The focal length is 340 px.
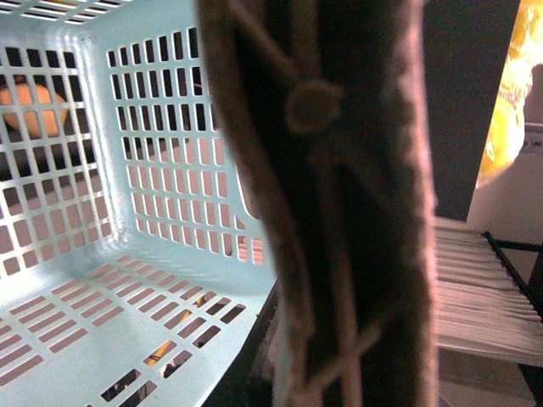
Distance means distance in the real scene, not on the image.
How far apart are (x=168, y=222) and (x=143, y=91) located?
137mm

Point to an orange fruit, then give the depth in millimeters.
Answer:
(35, 125), 274 millimeters

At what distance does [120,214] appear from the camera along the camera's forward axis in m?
0.345

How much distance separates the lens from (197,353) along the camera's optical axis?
0.228 metres

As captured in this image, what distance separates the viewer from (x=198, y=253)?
1.068 ft

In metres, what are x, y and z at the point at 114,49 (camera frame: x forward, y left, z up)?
(0.283, 0.131, 0.134)

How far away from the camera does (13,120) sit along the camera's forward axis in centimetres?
26.4

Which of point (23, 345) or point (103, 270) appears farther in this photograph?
point (103, 270)

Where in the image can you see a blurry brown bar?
[339, 204]

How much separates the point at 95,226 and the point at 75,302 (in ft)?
0.258

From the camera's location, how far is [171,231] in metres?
0.337

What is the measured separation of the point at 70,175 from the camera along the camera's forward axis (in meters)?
0.304

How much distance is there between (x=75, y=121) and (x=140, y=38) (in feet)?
0.308

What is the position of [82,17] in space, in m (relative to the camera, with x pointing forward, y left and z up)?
(0.259, 0.145, 0.147)

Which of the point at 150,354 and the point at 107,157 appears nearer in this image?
the point at 150,354

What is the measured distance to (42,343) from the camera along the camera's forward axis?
23.8cm

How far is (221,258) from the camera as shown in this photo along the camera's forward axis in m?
0.314

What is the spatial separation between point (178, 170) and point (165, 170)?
4.4 cm
